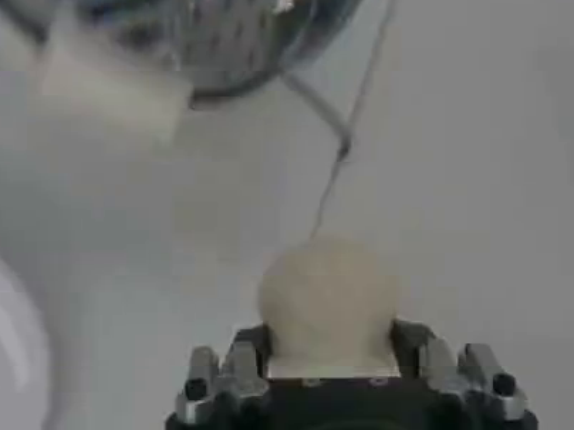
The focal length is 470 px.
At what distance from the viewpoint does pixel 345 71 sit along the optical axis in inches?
24.60

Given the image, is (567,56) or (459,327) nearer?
(459,327)

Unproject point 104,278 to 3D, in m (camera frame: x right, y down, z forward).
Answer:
(-0.177, 0.063, 0.459)

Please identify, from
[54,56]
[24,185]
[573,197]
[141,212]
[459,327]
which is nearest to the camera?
[54,56]

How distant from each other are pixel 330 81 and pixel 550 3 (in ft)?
1.585

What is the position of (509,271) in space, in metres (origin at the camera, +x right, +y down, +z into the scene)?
(0.387, 0.099, 0.782)

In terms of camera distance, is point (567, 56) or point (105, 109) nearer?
point (105, 109)

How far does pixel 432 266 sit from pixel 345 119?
26.0 cm

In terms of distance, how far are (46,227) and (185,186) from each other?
139mm

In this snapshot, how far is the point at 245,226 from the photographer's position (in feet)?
1.768

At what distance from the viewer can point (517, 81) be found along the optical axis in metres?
0.779

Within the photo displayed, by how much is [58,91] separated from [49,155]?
193mm

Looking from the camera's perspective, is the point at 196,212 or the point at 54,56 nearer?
the point at 54,56

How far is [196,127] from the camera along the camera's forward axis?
1.688 feet

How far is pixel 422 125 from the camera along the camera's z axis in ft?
2.277

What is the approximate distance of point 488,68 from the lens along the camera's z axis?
760mm

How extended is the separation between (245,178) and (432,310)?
361mm

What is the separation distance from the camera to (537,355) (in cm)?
80.5

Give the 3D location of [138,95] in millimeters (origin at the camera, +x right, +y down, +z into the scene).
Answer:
(-90, -73, 289)

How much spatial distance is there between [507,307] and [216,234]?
0.546 metres

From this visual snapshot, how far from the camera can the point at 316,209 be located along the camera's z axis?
0.590 m

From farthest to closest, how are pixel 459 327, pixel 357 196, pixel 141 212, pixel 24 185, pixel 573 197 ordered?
1. pixel 573 197
2. pixel 459 327
3. pixel 357 196
4. pixel 141 212
5. pixel 24 185

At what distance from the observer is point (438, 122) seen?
2.328 feet
